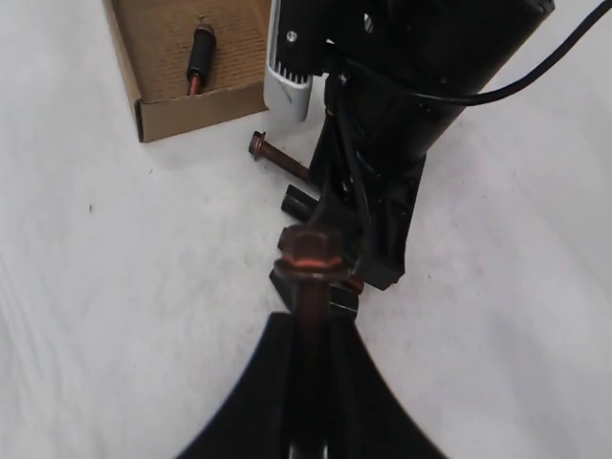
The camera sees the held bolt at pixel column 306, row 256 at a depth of 10.3 cm.
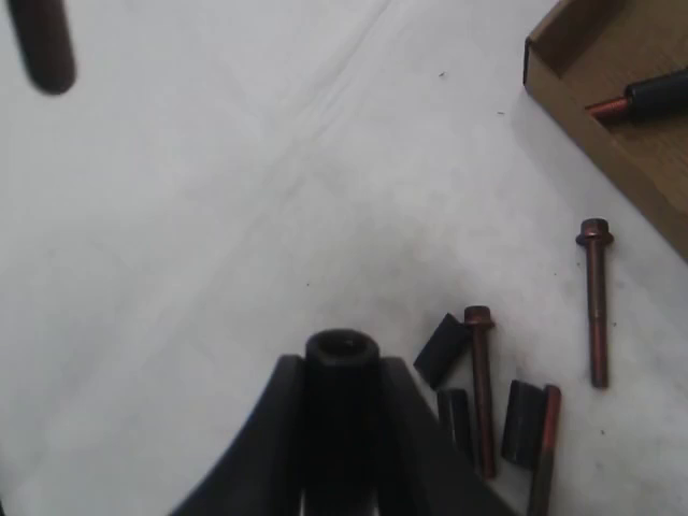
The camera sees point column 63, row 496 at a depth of 33.8 cm.
